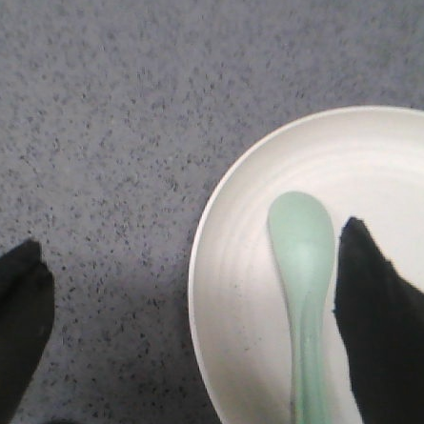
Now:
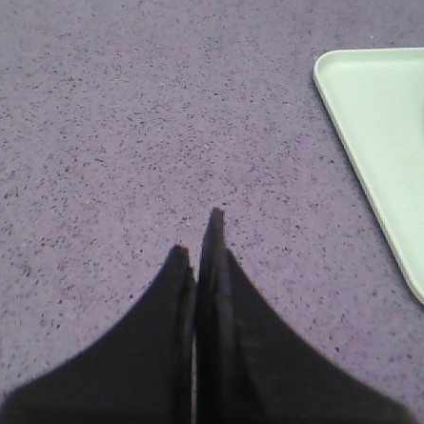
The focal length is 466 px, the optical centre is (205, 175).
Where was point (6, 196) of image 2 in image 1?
[151, 108]
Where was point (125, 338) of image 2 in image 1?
on the gripper
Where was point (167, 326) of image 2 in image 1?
on the gripper
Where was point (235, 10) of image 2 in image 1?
out of view
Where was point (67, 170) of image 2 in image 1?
[211, 87]
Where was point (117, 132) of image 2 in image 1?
[263, 52]
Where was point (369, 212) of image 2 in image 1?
out of view
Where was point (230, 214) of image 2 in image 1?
hidden
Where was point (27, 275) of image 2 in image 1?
[173, 192]
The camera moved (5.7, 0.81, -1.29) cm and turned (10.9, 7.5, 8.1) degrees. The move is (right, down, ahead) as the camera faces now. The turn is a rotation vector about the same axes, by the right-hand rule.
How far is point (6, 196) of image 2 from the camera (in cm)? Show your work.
Match in image 1: (151, 108)
Lens distortion: small
Corrected for the turn = (151, 108) rotated by (-10.9, -7.5, -8.1) degrees = (86, 209)
Shift in x = 86 - 6 = 80 px
Pixels from centre = 86 - 205 = -119 px
Depth = (focal length * move right - pixels from centre * move ahead) / shift = (466 * 5.7 - (-119) * (-1.29)) / 80 = (2656.2 - 153.51) / 80 = 2502.69 / 80 = 31.3 cm
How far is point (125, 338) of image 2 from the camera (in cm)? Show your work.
Match in image 1: it moves with the camera, so can't triangulate
Depth ≈ 7.7 cm
